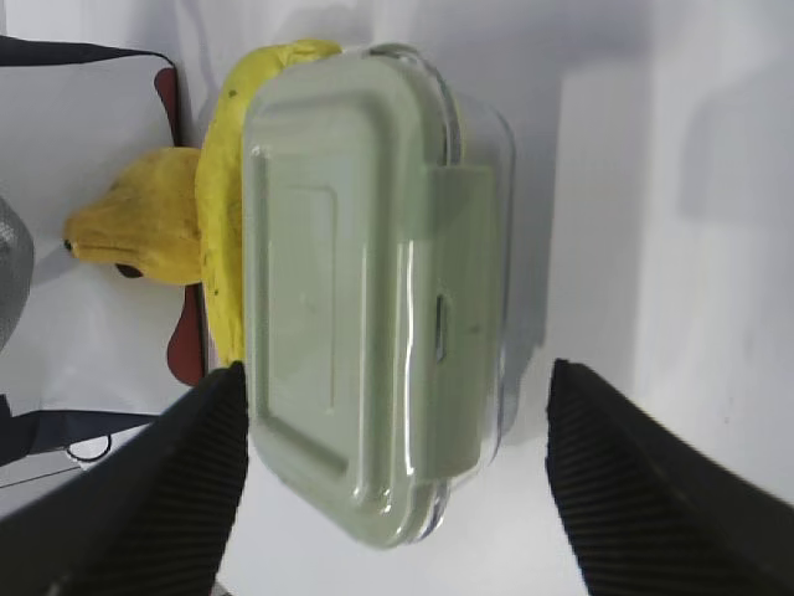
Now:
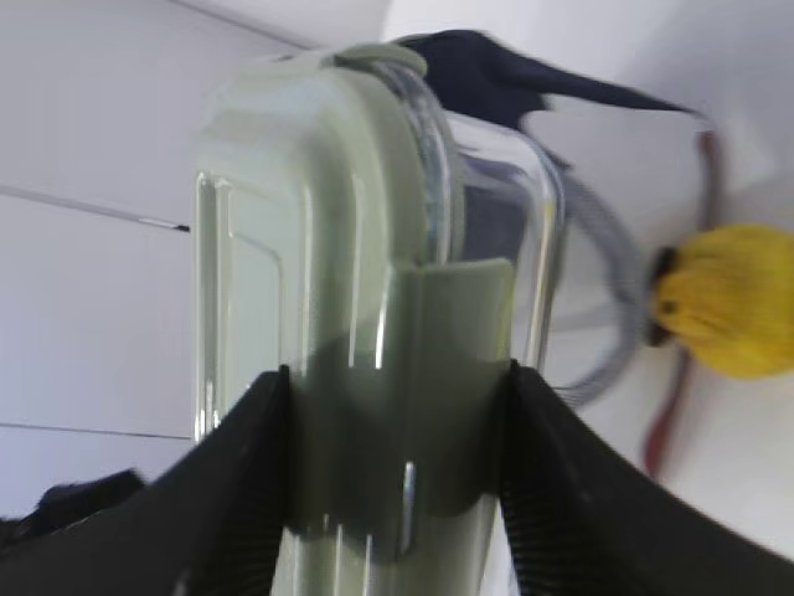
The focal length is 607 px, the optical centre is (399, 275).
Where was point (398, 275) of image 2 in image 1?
moved
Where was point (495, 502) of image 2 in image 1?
on the gripper
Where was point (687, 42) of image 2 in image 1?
out of view
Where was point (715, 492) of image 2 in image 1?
hidden
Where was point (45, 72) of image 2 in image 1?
out of view
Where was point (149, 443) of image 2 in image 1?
out of view
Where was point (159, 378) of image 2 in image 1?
out of view
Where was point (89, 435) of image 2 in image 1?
out of view
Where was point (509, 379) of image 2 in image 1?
on the gripper
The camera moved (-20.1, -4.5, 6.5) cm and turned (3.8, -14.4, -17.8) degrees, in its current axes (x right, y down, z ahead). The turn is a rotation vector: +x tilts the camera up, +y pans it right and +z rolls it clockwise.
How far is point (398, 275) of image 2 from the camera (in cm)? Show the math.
Same point in image 1: it moved, so can't triangulate
Estimated depth ≈ 9.1 cm
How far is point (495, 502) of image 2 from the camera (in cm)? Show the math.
Same point in image 1: it moves with the camera, so can't triangulate
Estimated depth ≈ 11.1 cm
